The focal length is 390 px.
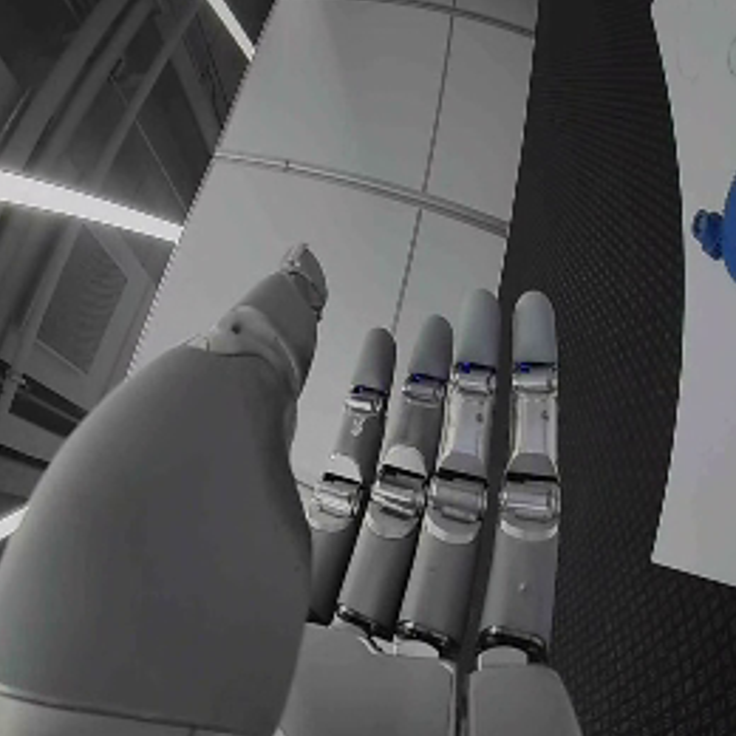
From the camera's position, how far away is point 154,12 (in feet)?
6.50

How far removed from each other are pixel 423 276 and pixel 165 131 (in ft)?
8.58

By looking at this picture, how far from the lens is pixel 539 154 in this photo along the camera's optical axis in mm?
500

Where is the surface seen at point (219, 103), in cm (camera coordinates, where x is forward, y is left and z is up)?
(313.6, 128.8, 205.9)

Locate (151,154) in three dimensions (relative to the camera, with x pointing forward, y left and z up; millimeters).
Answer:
(2514, 1622, 1410)

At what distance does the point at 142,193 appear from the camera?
8.311ft

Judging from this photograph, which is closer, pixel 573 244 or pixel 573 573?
pixel 573 573

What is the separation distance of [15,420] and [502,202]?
9.820 feet

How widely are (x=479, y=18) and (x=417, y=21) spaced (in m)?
0.27

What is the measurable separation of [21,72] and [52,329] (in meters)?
1.42

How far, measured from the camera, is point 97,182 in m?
1.82

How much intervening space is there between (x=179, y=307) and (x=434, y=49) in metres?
1.30

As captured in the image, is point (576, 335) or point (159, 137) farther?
point (159, 137)

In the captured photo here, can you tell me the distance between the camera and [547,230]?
44.3cm

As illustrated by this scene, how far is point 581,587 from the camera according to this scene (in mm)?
239

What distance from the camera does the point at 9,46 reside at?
1.20 m

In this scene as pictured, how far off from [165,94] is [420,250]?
2.53 meters

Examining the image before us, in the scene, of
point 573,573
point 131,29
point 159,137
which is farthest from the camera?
point 159,137

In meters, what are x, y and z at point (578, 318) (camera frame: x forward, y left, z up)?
(0.341, -0.198, 0.038)

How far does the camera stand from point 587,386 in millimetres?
305

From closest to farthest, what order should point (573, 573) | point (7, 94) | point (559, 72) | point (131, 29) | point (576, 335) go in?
1. point (573, 573)
2. point (576, 335)
3. point (559, 72)
4. point (7, 94)
5. point (131, 29)

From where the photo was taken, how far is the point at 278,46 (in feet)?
4.81

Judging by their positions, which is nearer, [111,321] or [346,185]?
[346,185]
